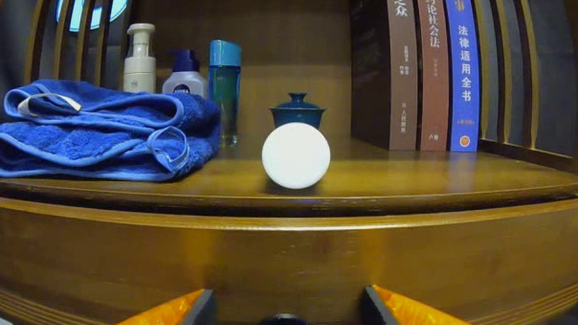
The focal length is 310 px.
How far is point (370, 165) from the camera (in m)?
0.245
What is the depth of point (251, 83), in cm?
48.5
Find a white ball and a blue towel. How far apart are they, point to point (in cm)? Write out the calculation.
White ball: at (295, 145), depth ≈ 15.9 cm
Blue towel: at (86, 130), depth ≈ 17.8 cm
Gap across the image ≈ 13.9 cm
Depth gap = 17.8 - 15.9 = 1.9 cm
Straight-line distance = √(gap across the image² + depth gap²) = √(13.9² + 1.9²) = 14.0 cm
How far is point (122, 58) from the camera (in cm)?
43.4
